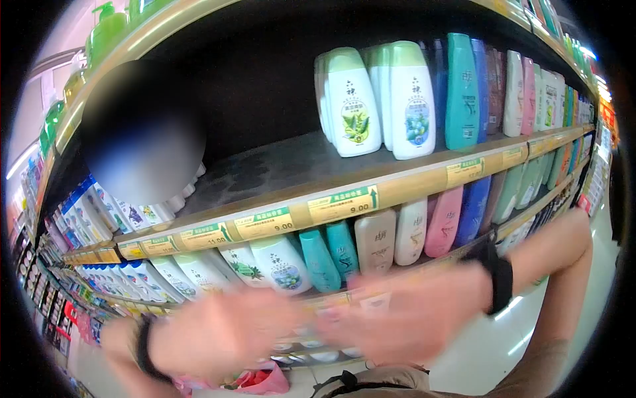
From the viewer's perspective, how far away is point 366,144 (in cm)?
29.4

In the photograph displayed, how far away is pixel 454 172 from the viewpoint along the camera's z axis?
0.24 meters

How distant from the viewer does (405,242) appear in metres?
0.37

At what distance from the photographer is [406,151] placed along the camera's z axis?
10.17 inches

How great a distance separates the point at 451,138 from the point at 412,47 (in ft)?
0.48

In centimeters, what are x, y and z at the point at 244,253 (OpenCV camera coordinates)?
(-14.3, 11.7, 37.7)

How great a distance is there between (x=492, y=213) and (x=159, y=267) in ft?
2.73

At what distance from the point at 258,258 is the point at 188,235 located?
0.444ft

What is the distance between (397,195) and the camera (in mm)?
254

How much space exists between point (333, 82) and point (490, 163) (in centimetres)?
28.5

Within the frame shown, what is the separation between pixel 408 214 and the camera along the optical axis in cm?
34.3

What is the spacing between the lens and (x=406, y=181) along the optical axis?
0.807ft

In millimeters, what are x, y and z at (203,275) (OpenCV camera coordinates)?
(-238, 170, 359)

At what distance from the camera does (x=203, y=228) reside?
253 mm

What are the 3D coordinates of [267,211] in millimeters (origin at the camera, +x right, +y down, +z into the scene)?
(-61, 21, 250)

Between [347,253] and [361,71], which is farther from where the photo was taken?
[347,253]

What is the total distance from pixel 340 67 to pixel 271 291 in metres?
0.49

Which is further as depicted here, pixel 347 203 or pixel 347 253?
pixel 347 253

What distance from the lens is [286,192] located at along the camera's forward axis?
0.26 metres

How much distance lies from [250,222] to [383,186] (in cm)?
17.6
